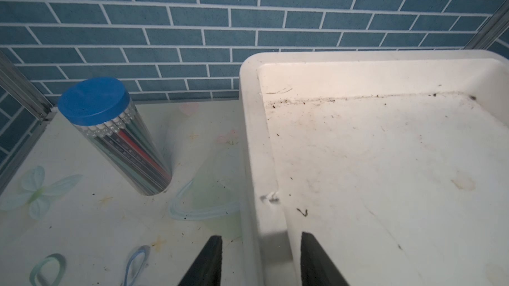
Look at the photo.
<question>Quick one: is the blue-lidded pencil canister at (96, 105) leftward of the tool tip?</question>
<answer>yes</answer>
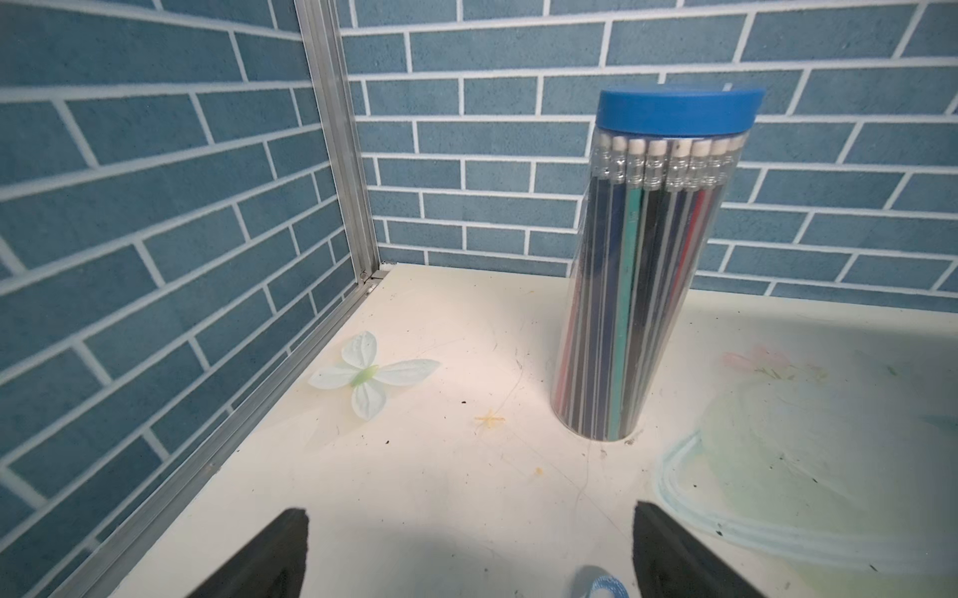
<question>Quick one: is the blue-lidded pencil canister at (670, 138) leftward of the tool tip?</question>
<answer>no</answer>
